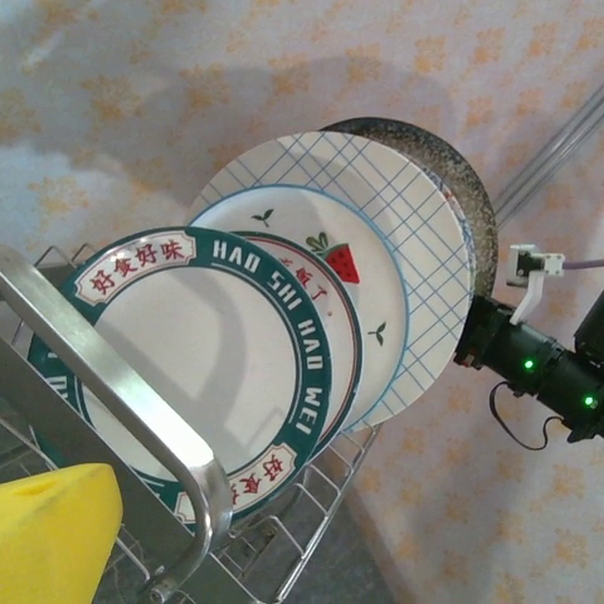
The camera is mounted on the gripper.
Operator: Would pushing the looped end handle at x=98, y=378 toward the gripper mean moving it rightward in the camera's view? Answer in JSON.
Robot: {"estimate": "yes"}
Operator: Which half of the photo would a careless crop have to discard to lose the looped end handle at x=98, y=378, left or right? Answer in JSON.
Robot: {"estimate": "left"}
